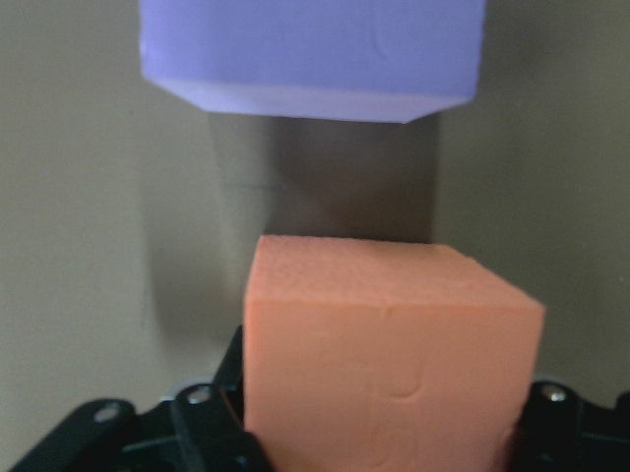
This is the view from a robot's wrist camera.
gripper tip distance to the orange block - 7 centimetres
